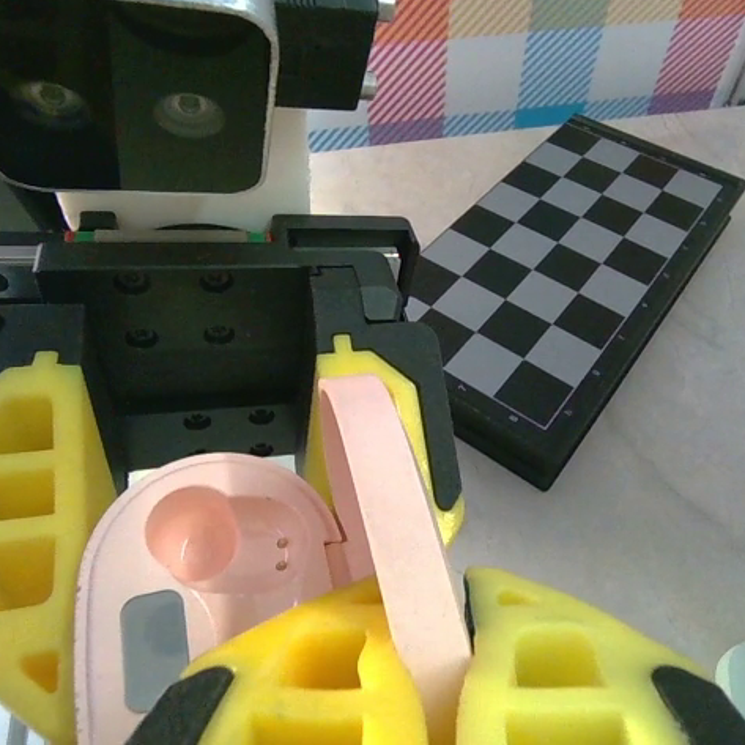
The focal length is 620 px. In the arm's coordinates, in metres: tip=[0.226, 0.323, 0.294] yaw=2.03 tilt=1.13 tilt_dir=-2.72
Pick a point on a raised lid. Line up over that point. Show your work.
Raised lid: at (391, 525)
Where the gripper would land: (441, 602)
Gap right in the image ≈ -0.008 m
Gap up in the image ≈ 0.000 m
Image right, in the arm's axes = (cos(yaw), sin(yaw)) = (cos(2.03), sin(2.03)) = (-0.443, 0.896)
Image up, in the arm's axes = (-sin(yaw), cos(yaw)) = (-0.896, -0.443)
Move = gap right * image right + gap up * image up = -0.008 * (-0.443, 0.896) + 0.000 * (-0.896, -0.443) = (0.004, -0.007) m
Target = tip + move = (0.226, 0.323) + (0.004, -0.007) = (0.230, 0.316) m
Length of the move = sqrt(0.004^2 + (-0.007)^2) = 0.008 m
Lined up before the move (within 0.02 m)? 0.008 < 0.02, so yes
